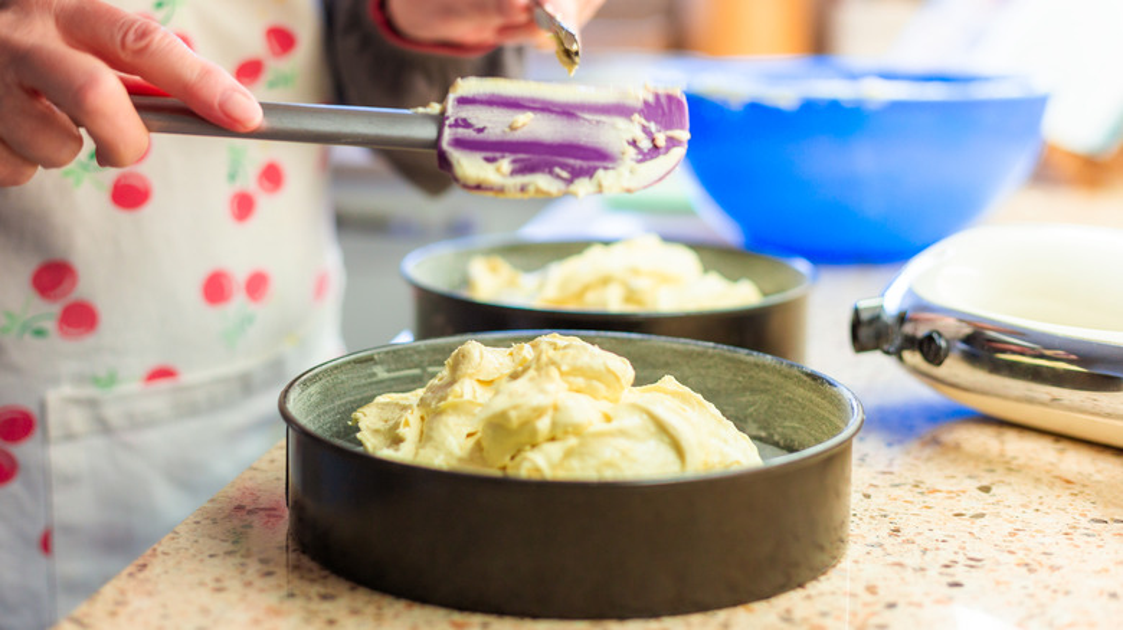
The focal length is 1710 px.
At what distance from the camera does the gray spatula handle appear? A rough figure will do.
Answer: 67 centimeters
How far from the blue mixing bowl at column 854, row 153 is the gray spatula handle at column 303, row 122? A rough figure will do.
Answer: 54 centimeters
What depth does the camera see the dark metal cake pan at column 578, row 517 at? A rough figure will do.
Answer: 58 centimeters
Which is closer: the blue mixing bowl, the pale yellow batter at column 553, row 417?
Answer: the pale yellow batter
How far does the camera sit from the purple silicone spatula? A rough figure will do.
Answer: 70 centimeters
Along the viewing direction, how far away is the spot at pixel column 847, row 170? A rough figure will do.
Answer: 113 centimeters
